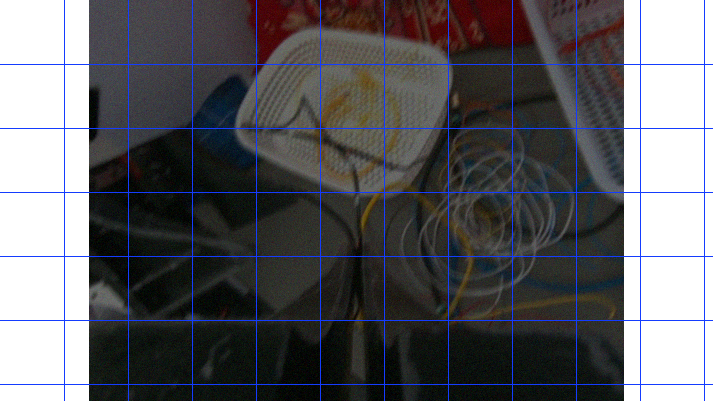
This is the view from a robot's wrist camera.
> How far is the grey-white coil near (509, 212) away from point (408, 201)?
~0.142 meters
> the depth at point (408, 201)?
It's roughly 0.537 meters from the lens.
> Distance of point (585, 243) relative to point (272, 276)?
Somewhere around 0.453 meters.
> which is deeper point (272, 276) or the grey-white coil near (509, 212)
Point (272, 276) is more distant.
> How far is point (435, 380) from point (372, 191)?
I'd say 0.518 meters.
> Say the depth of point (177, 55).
0.732 meters from the camera.
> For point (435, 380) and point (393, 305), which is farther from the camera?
Point (393, 305) sits farther back.
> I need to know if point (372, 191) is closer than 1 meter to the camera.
Yep
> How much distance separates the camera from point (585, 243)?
0.415 meters.
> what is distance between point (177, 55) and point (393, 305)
About 0.806 meters apart.
